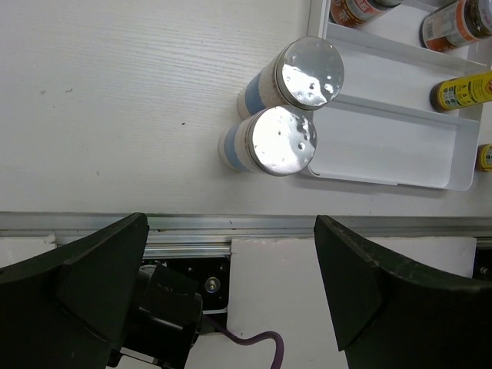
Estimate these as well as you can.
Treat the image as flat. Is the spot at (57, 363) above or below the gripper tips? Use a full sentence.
The spot at (57, 363) appears below the gripper tips in the image.
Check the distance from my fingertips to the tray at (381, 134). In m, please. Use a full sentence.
Distance from the claw tips to the tray is estimated at 0.36 meters.
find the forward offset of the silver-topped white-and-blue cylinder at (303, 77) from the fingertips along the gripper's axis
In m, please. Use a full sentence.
The approach depth from the fingertips to the silver-topped white-and-blue cylinder at (303, 77) is about 0.14 meters.
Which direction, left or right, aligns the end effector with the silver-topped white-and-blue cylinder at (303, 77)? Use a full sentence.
Relative to the gripper, the silver-topped white-and-blue cylinder at (303, 77) is on the right.
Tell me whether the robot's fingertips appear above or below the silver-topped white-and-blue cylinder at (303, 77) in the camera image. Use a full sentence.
The robot's fingertips appear below the silver-topped white-and-blue cylinder at (303, 77) in the camera image.
